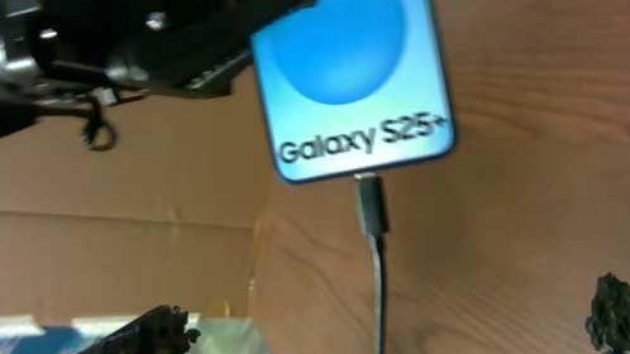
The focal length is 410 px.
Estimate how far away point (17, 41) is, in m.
0.13
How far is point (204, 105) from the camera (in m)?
0.83
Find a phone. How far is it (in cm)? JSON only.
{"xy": [351, 71], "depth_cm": 15.4}
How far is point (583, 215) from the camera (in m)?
0.29
